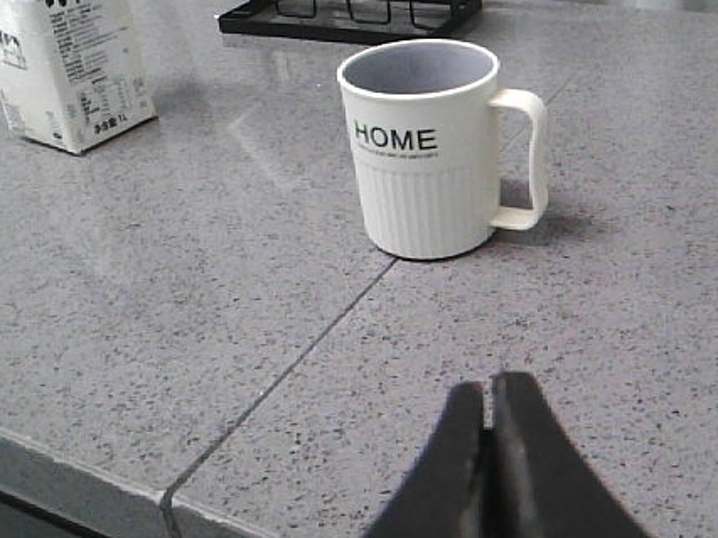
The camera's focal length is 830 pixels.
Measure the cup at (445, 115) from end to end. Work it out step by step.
True size ≈ 11.6 cm
Edge pixels: (431, 39), (470, 249)
Apparent size = sqrt((470 - 431)^2 + (249 - 39)^2) = 214 px
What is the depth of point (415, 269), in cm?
43.6
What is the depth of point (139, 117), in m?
0.606
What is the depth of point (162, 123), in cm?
61.2
